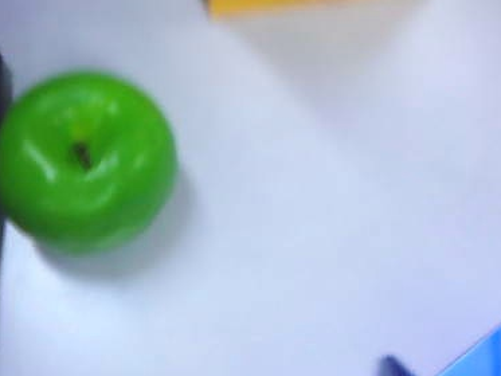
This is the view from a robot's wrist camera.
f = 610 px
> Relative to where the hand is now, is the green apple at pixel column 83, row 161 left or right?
Left.
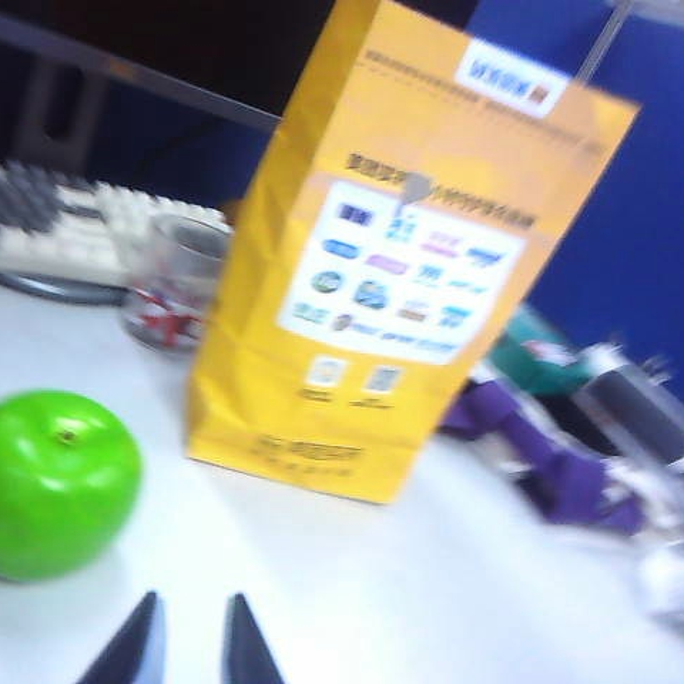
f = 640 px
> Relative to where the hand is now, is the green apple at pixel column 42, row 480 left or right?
Left.
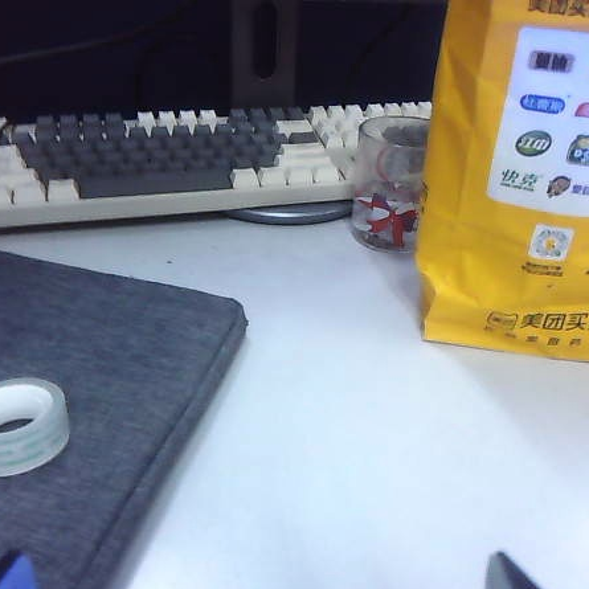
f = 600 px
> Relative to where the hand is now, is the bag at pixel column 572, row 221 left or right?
Right.
